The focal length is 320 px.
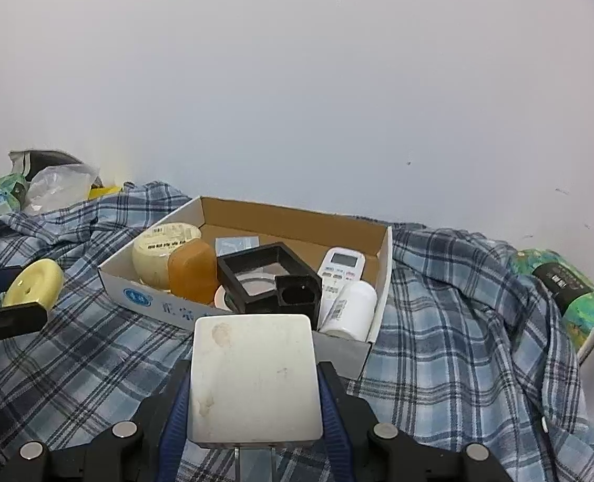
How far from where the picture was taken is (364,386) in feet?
0.683

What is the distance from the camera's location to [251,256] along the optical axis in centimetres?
28.8

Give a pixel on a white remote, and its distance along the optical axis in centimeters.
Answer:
(339, 268), 30.9 centimeters

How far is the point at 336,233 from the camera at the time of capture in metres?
0.365

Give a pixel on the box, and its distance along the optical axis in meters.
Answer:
[146,296], 0.239 meters

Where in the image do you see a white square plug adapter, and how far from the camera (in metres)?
[254,381], 0.099 metres

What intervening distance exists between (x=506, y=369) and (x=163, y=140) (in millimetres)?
532

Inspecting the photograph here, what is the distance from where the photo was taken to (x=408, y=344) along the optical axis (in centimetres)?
24.5

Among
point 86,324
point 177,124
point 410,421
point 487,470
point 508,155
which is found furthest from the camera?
point 177,124

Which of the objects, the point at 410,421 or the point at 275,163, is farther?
the point at 275,163

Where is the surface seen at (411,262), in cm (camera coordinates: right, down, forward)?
(13.0, 2.1, 35.0)

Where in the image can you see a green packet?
(567, 286)

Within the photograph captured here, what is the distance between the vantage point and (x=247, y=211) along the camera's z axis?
38.9 cm

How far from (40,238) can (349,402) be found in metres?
0.429

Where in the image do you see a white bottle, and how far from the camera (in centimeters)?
(349, 309), 21.2 centimeters

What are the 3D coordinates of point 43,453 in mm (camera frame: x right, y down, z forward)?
(-60, 50, 46)

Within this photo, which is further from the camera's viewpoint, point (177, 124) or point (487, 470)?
point (177, 124)

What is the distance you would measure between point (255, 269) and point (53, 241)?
283 millimetres

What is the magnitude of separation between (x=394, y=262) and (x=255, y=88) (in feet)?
0.949

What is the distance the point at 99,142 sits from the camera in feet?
1.626

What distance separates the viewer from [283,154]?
0.447m

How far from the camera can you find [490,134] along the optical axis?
0.362 m
